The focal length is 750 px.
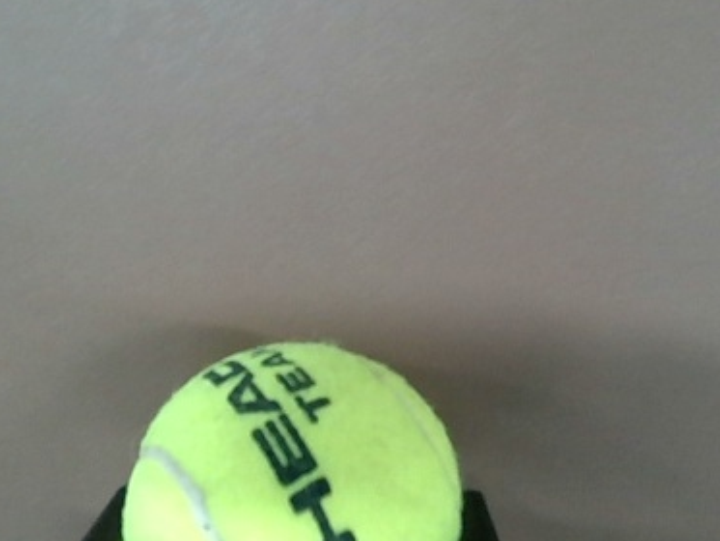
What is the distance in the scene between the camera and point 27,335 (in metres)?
0.169

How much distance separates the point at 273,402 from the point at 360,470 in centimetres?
1.9

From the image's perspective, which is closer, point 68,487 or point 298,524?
point 298,524

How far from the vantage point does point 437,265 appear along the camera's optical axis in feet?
0.557

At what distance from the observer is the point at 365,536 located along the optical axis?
0.122 m

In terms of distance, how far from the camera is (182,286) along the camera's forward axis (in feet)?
0.553

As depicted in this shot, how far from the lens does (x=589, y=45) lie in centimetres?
16.5

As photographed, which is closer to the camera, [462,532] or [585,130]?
[462,532]

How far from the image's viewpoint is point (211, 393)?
135 mm

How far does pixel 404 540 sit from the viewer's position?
0.409 feet

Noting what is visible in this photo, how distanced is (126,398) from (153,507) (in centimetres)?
5.1

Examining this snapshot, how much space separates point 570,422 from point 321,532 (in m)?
0.078

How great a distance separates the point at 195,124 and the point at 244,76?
0.015 meters

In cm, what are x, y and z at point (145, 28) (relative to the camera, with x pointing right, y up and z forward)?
(-4.7, 5.3, 16.2)

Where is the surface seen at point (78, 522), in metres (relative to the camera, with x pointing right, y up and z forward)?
(-0.066, -0.059, 0.174)

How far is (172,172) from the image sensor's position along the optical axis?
0.166 meters

